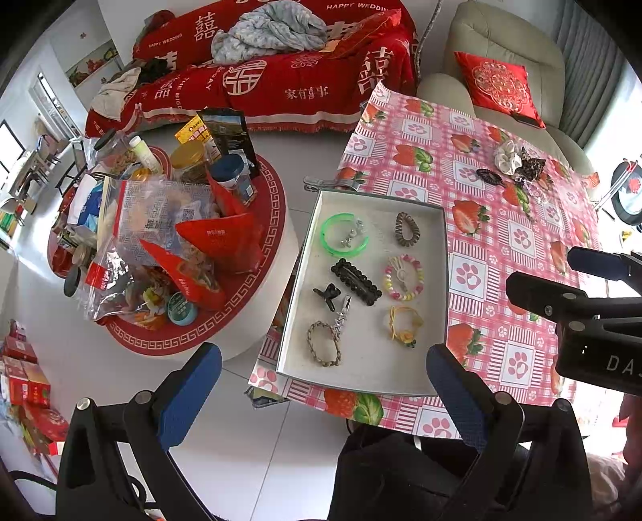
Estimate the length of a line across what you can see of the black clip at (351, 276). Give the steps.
Actual span ≈ 7.8 cm
Edge pixels: (337, 262), (375, 300)
Span in the image = √((375 - 337)² + (300 - 262)²) = 54 px
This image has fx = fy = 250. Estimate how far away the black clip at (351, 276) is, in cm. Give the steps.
Distance from the camera = focal length × actual span / span in the image = 250 × 7.8 / 54 = 36.1 cm
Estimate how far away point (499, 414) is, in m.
0.057
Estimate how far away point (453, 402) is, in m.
0.081
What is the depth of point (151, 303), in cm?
48.0
